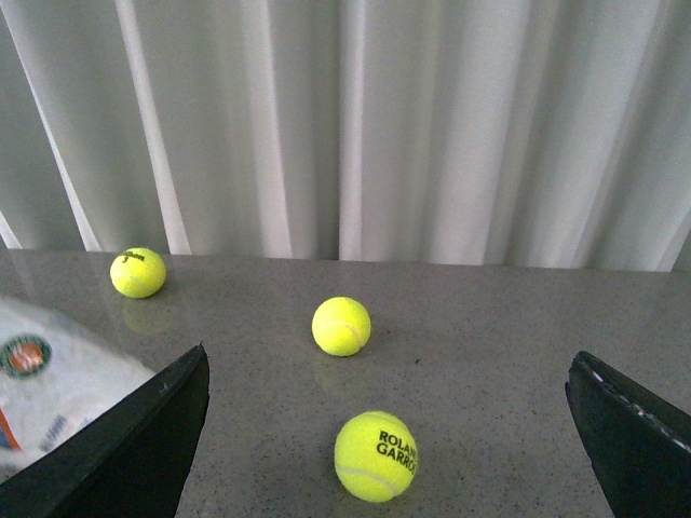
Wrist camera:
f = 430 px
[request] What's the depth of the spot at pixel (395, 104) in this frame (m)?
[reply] approximately 0.585 meters
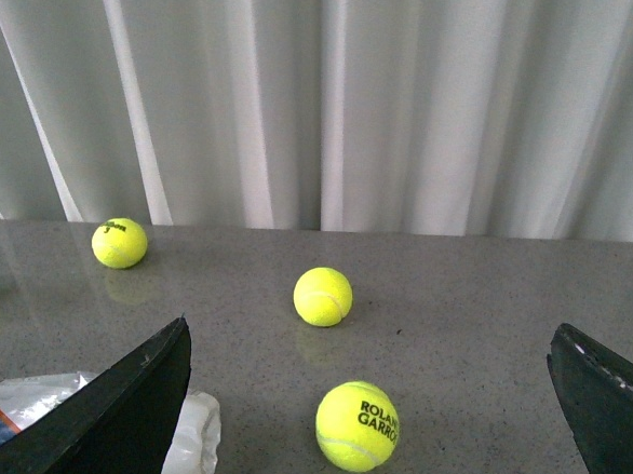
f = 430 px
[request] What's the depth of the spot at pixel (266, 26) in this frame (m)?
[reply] approximately 0.536 meters
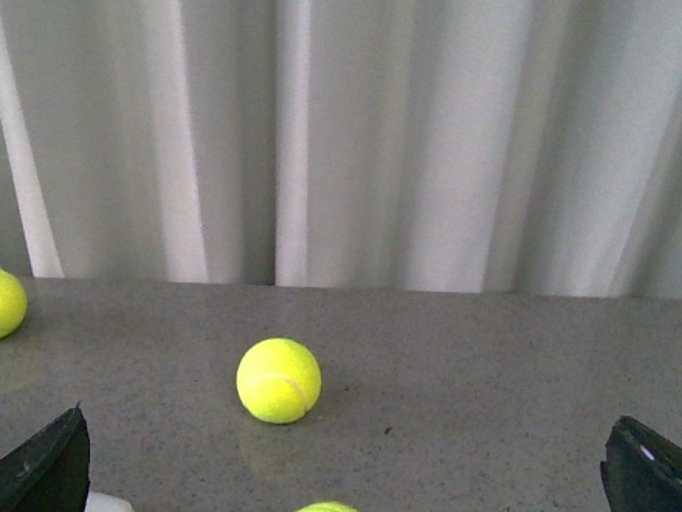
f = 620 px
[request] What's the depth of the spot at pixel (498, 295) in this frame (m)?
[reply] approximately 0.723 meters
